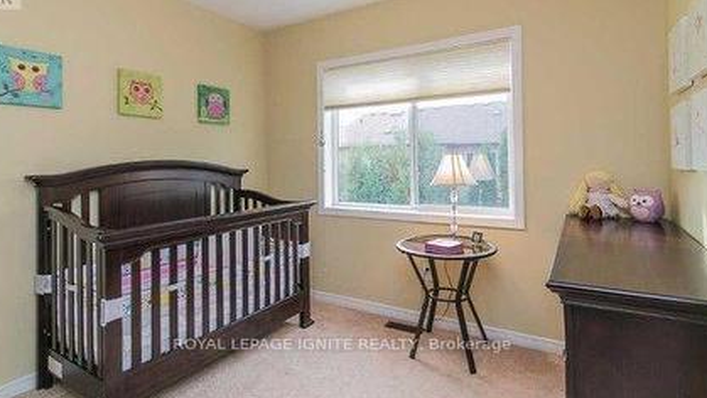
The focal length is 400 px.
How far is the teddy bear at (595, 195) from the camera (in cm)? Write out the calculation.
Edge pixels: (570, 202), (628, 202)
Real span ~ 30.0 cm
Span in the image = 628 - 570 = 58 px
Distance from the camera = focal length * real span / span in the image = 400 * 30.0 / 58 = 206.9 cm
